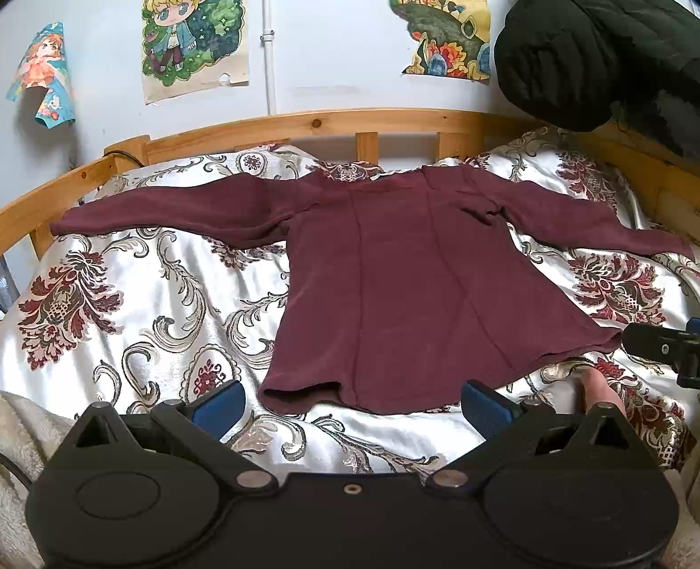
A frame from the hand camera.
patterned bedspread position in the image: (139,307)
can see the wooden headboard rail: True.
camera depth of point (307,30): 0.578 meters.
